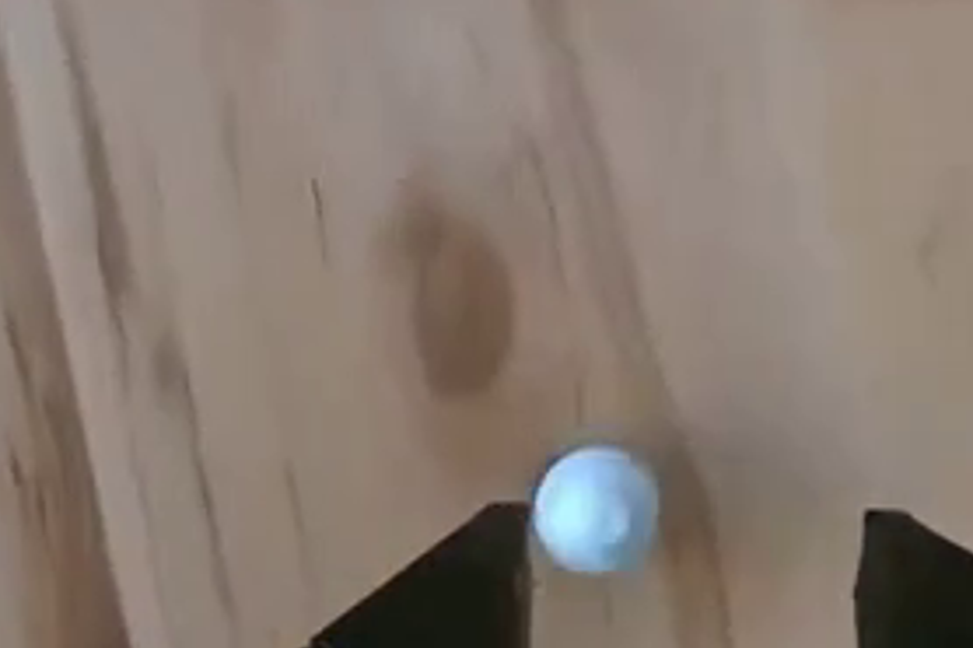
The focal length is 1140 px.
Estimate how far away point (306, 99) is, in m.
0.191
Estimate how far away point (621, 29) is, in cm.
19.6
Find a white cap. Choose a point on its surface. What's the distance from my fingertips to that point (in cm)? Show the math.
Where the fingertips would meet: at (716, 568), depth ≈ 11.0 cm
White cap: at (600, 509), depth ≈ 14.7 cm
Ahead = object depth − fingertip depth = 14.7 − 11.0 = 3.7 cm
Right of the fingertips ≈ -1.2 cm
Down from the fingertips ≈ -0.1 cm
Distance = √(ahead² + right² + down²) = √(3.7² + (-1.2)² + (-0.1)²) = 3.9 cm
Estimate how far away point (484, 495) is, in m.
0.191
